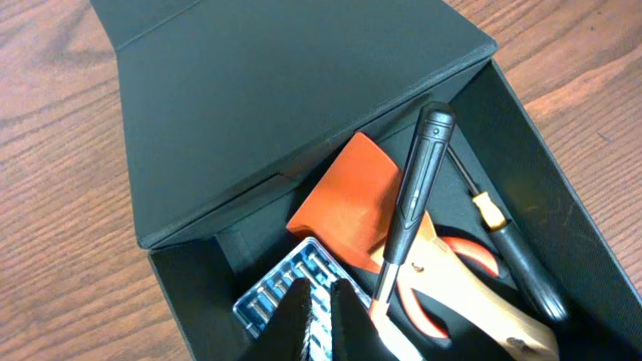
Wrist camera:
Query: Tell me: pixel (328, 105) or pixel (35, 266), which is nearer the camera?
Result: pixel (328, 105)
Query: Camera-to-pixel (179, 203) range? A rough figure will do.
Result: 0.16 m
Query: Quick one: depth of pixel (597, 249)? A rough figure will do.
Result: 0.15 m
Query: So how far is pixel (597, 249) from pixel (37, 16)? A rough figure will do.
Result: 0.41 m
